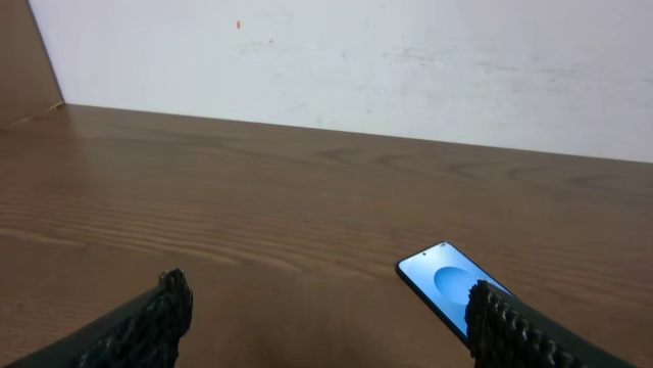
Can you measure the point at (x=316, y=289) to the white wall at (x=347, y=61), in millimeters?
around 393 millimeters
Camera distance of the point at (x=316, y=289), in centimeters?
around 30 centimeters
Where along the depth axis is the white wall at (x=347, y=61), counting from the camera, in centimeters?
around 55 centimeters
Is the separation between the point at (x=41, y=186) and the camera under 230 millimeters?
no
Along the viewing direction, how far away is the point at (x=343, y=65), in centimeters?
around 56 centimeters
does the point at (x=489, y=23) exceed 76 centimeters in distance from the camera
no
